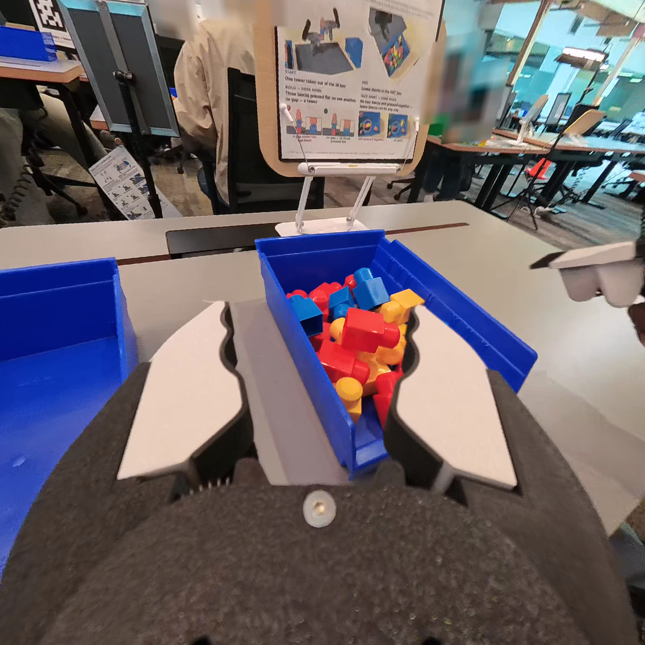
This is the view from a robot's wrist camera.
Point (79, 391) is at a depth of 28 centimeters.
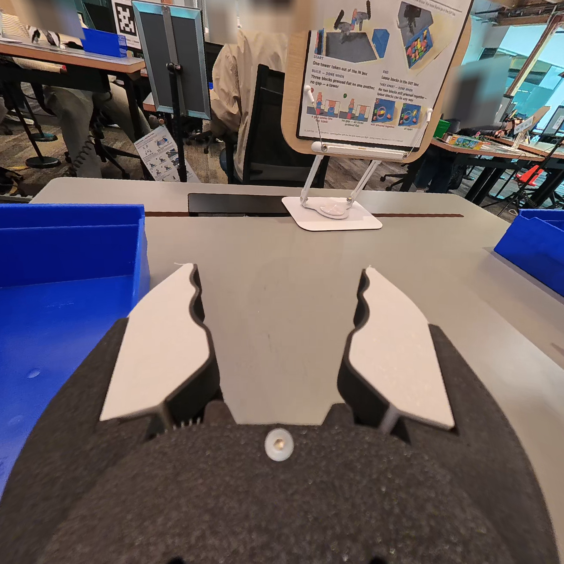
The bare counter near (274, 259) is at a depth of 42 centimeters.
